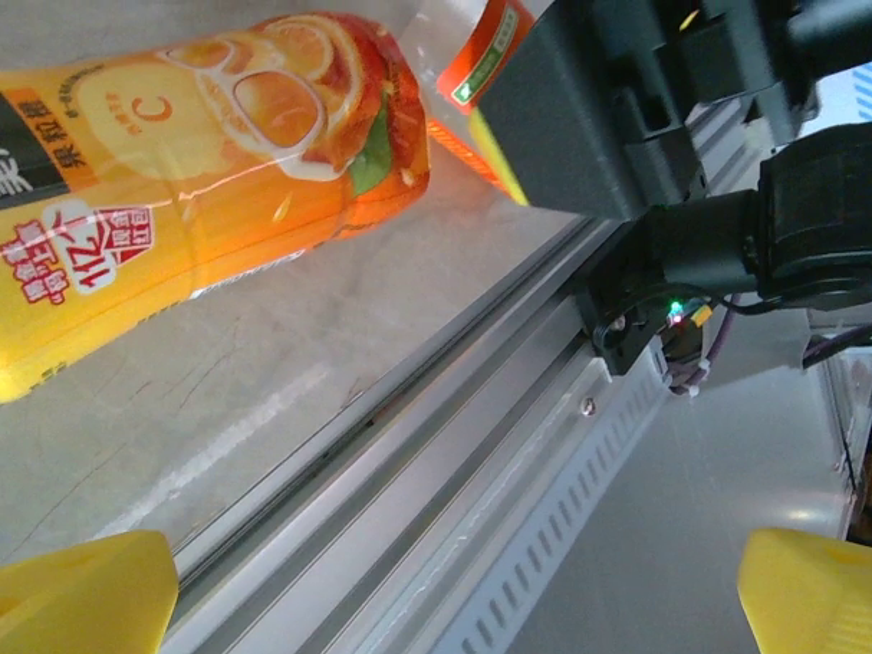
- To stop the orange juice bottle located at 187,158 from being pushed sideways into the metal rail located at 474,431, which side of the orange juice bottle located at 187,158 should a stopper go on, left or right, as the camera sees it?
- right
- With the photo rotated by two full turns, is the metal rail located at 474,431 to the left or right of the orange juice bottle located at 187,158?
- right
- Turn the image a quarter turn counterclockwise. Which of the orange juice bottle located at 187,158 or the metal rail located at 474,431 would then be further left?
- the orange juice bottle
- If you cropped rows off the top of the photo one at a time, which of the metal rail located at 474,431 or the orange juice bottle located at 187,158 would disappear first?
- the orange juice bottle
